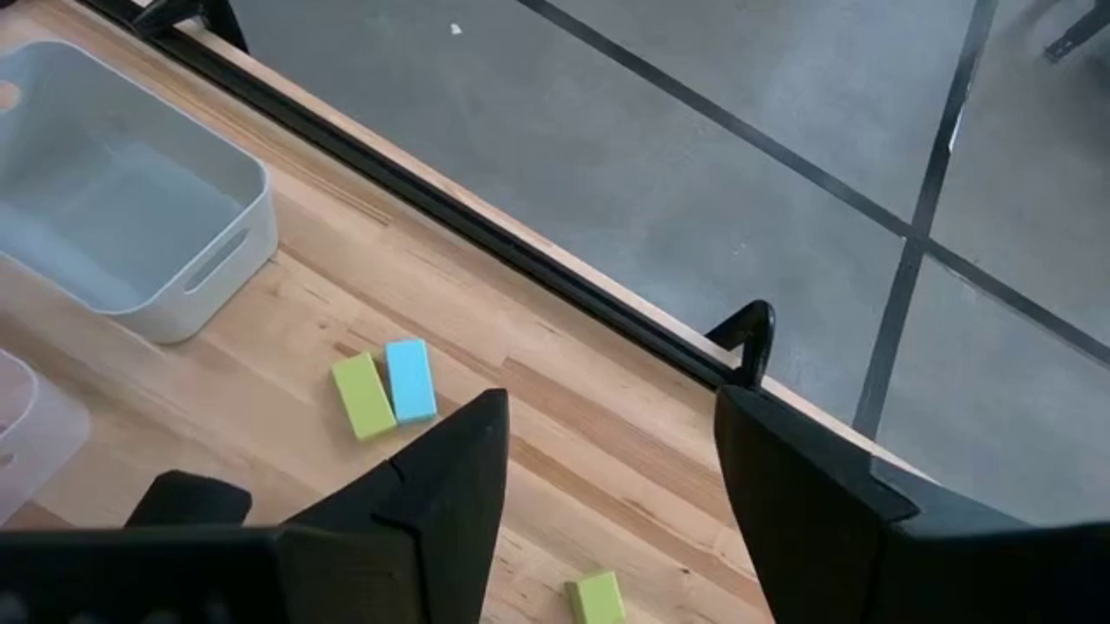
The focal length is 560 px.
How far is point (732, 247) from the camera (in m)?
1.663
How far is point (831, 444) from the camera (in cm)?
7.9
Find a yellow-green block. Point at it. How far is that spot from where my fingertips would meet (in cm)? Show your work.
Where the fingertips would meet: pixel (620, 409), depth ≈ 10.9 cm
Yellow-green block: pixel (352, 371), depth ≈ 41.7 cm
Forward = object depth - fingertip depth = 41.7 - 10.9 = 30.8 cm
Right of the fingertips ≈ -16.9 cm
Down from the fingertips ≈ 2.5 cm
Straight-line distance = √(forward² + right² + down²) = √(30.8² + (-16.9)² + 2.5²) = 35.2 cm
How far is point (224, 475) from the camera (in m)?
0.385
